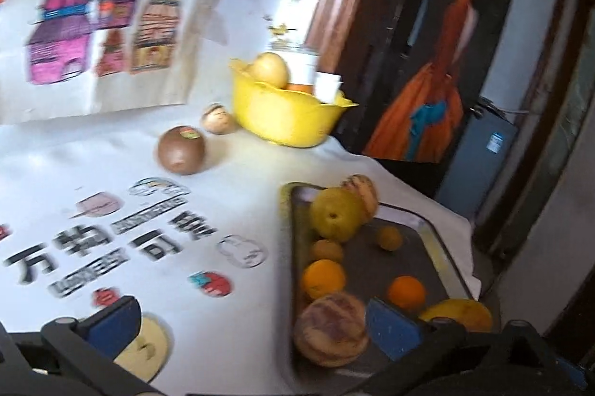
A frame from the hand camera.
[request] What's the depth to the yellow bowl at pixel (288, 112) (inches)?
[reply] 19.9
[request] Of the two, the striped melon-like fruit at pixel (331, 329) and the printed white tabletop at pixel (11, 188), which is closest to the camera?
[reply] striped melon-like fruit
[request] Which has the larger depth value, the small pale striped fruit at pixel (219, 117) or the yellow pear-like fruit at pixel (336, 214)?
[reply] small pale striped fruit
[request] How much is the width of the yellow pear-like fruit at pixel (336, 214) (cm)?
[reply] 5.3
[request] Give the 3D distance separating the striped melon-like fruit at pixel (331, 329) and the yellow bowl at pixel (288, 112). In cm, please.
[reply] 37.8
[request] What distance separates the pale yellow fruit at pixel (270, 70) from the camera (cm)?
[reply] 46.8
